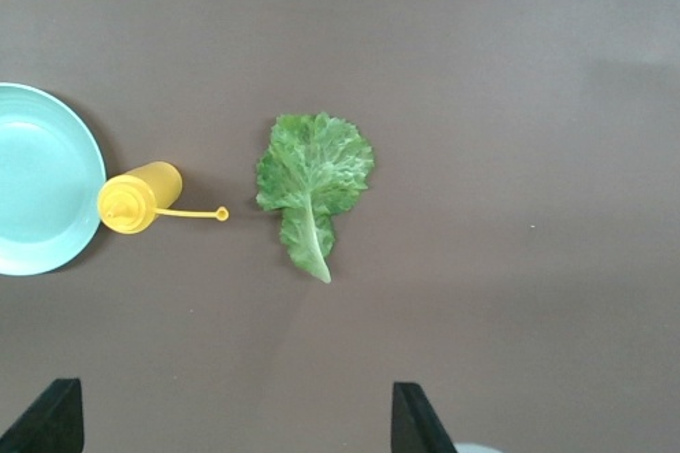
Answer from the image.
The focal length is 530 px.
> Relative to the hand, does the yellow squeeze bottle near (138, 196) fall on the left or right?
left
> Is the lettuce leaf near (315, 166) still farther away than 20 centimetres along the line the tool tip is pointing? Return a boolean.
true
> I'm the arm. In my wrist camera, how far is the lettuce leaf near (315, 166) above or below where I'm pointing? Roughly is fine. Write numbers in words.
up five centimetres
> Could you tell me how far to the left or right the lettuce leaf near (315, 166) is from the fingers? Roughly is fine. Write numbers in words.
right five centimetres
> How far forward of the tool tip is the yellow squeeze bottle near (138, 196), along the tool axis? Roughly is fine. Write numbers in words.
twenty-six centimetres
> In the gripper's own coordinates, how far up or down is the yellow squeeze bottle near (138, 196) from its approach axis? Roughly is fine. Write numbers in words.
up three centimetres
